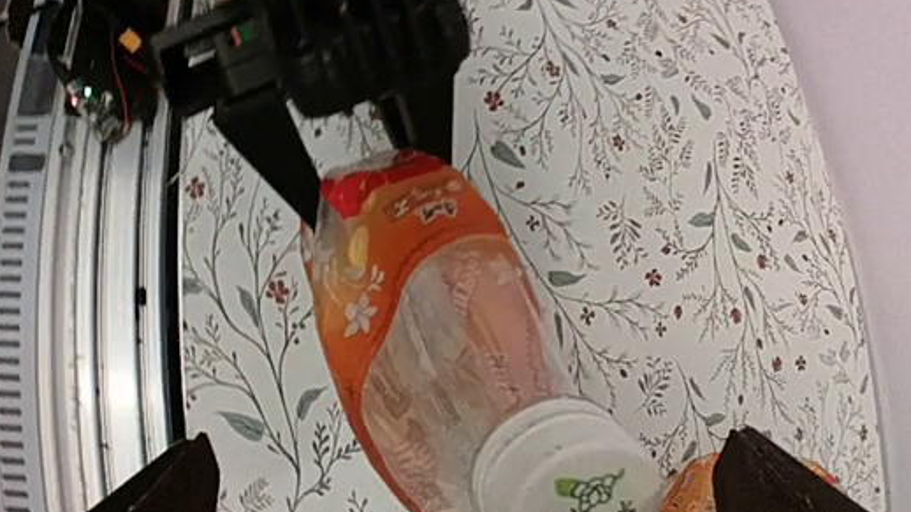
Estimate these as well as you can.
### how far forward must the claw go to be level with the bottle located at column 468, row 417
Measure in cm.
1.9 cm

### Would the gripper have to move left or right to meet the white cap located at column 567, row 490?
right

